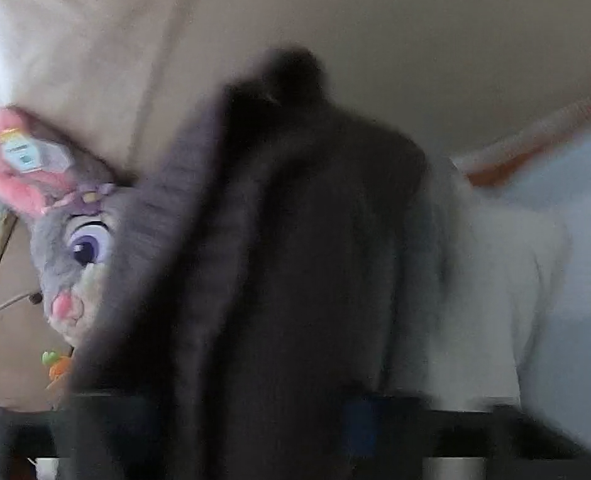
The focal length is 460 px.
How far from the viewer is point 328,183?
4.99 inches

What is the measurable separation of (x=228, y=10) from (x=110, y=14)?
0.101 metres

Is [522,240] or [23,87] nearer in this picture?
[522,240]

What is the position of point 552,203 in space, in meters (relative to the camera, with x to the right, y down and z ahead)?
(0.162, -0.025, 0.265)

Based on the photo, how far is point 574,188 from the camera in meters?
0.253

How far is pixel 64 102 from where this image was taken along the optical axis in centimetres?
43.6

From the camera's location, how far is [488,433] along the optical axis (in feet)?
0.261

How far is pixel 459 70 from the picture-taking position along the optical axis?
25.1 cm

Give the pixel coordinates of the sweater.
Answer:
(290, 272)

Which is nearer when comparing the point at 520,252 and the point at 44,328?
the point at 520,252

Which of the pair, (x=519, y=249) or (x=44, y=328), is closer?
(x=519, y=249)

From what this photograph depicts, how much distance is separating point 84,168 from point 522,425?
20.12 inches

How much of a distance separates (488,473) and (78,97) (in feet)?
1.530

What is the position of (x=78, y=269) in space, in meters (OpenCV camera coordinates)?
(-0.231, 0.029, 0.469)

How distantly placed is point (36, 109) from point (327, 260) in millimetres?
486

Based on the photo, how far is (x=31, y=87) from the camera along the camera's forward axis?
432mm

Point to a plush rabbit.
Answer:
(76, 240)

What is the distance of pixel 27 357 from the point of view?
22.08 inches

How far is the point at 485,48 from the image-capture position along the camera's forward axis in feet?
0.750
